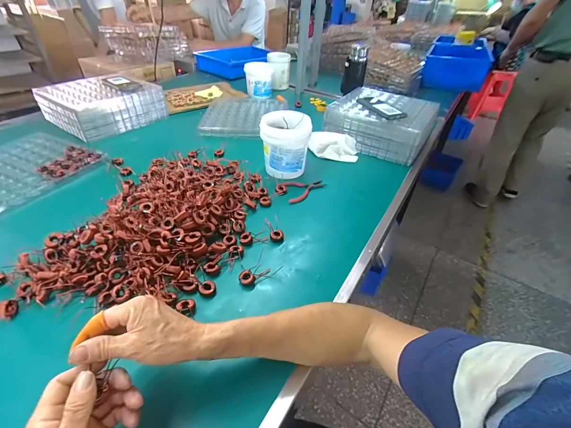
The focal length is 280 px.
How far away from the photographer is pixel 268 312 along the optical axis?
441 mm

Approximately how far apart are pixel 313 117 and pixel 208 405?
39.49 inches

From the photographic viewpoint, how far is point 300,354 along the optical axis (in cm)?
35.7

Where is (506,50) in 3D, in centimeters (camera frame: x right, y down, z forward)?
(108.8, -80.3, 137.3)

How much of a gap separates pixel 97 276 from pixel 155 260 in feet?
0.293

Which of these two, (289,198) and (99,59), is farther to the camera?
(99,59)

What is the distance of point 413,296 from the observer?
1.319m

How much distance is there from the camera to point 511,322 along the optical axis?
1227 mm

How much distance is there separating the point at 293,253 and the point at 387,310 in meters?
0.929

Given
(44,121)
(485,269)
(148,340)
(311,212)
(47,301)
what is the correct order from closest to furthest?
(148,340) → (47,301) → (311,212) → (44,121) → (485,269)

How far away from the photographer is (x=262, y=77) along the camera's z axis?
113.3 cm

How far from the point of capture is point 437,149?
80.53 inches

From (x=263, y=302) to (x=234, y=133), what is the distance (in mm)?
593

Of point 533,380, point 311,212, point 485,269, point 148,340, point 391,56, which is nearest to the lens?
point 533,380

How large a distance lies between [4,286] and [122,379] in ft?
1.098

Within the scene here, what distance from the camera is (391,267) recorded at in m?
1.412

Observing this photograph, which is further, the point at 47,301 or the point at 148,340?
the point at 47,301

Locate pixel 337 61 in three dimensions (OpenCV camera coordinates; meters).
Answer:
(0.276, -0.817, 1.492)

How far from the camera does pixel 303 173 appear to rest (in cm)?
76.5

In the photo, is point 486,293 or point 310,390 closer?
point 310,390

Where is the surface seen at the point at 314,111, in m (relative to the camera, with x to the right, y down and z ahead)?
(0.117, -0.412, 1.125)

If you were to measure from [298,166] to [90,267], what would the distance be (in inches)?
19.30

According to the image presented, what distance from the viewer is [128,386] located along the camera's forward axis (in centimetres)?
28.4
